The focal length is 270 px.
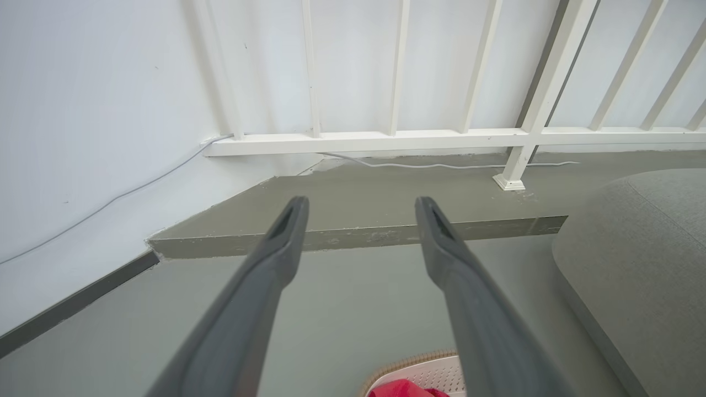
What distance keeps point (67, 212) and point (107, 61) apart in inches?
11.69

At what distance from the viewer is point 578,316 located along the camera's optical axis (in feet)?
1.736

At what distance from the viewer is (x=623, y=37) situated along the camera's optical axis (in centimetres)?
73.7

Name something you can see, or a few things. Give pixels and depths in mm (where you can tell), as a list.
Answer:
- white railing (386, 138): 680 mm
- basket (424, 374): 407 mm
- thin cable (421, 167)
- white wall (110, 110): 481 mm

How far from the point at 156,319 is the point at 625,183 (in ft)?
3.136

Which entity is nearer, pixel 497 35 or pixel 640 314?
pixel 640 314

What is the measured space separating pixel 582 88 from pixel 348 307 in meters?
0.981

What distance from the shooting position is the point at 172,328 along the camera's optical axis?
21.61 inches

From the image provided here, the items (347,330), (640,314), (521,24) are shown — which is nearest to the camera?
(640,314)

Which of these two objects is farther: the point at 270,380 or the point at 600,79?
the point at 600,79

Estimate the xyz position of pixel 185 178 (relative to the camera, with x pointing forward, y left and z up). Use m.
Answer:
(0.646, 0.404, 0.027)

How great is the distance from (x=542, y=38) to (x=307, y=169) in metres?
0.849

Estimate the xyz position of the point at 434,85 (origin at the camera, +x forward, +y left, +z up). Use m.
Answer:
(0.865, -0.265, 0.339)

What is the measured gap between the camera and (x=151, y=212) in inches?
24.33

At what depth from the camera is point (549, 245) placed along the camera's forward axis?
28.58 inches

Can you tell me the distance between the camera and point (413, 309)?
58.9cm

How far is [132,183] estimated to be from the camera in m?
0.561

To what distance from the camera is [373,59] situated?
0.804m
